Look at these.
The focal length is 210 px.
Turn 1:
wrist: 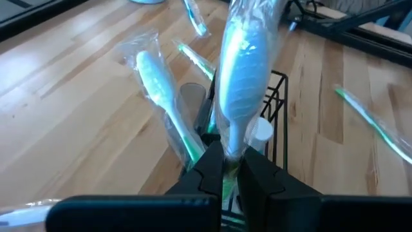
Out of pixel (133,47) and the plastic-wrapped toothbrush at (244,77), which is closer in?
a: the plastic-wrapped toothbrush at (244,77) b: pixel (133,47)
a
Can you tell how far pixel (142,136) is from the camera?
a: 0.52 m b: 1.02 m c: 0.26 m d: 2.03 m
c
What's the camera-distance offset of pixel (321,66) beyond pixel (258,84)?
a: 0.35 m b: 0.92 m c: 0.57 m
a
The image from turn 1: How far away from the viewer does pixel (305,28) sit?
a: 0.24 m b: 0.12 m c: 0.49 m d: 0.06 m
c
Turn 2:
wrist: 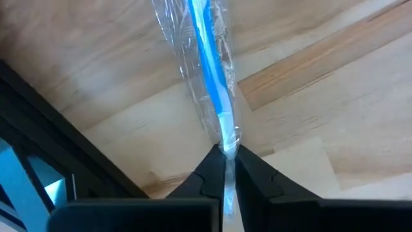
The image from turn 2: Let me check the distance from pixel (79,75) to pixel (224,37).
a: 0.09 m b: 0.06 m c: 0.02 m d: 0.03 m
b
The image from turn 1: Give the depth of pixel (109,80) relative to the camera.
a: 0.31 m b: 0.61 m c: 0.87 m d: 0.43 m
a
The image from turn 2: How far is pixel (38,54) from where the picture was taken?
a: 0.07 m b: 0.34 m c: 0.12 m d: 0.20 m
a
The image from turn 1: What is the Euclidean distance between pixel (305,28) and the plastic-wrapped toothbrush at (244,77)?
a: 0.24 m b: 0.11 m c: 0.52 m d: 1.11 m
c
